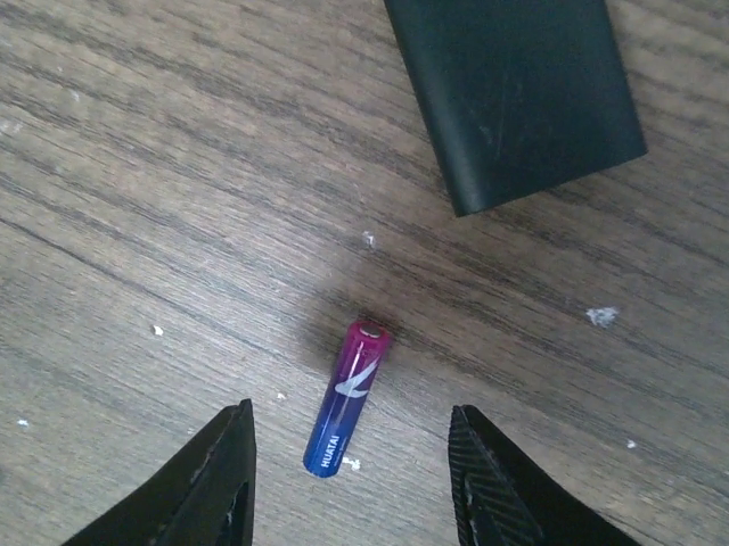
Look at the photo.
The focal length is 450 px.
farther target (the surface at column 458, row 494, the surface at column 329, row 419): surface at column 329, row 419
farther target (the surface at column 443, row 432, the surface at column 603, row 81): surface at column 443, row 432
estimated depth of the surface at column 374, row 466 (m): 0.125
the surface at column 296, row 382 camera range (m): 0.122
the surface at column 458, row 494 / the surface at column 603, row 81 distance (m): 0.086
